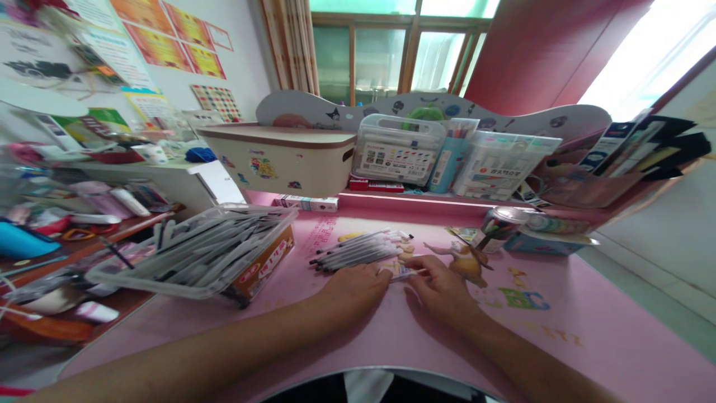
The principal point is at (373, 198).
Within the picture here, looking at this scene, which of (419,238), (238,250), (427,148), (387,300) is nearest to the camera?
(238,250)

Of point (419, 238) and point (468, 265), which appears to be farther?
point (419, 238)

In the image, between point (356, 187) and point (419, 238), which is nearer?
point (356, 187)

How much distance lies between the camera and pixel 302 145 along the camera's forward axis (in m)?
0.252

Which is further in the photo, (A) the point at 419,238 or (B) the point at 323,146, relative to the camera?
(A) the point at 419,238

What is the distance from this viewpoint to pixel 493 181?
1.068ft

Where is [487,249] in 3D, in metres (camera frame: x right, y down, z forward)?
(0.257, 0.153, 0.391)

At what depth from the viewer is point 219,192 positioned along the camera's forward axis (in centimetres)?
86.2

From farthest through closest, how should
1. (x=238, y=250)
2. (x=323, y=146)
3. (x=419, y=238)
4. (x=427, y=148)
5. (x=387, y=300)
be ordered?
(x=419, y=238) > (x=427, y=148) > (x=387, y=300) > (x=323, y=146) > (x=238, y=250)

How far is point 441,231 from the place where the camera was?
1.514ft

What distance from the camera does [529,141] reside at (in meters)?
0.272

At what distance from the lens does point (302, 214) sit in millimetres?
510

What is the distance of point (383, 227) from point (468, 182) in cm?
24.9

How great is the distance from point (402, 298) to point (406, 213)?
1.045ft

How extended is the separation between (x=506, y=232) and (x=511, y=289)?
136mm

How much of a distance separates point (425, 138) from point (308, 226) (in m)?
0.386

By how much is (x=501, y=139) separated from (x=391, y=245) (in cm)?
33.6

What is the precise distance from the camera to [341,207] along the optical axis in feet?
1.797

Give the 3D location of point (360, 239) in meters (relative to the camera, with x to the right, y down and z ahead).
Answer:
(-0.028, 0.126, 0.405)

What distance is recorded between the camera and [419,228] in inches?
18.57

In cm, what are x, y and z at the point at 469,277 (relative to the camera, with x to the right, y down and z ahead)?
(18.9, 20.3, 33.8)

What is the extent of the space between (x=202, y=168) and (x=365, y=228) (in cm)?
79.6

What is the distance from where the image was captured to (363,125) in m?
0.326
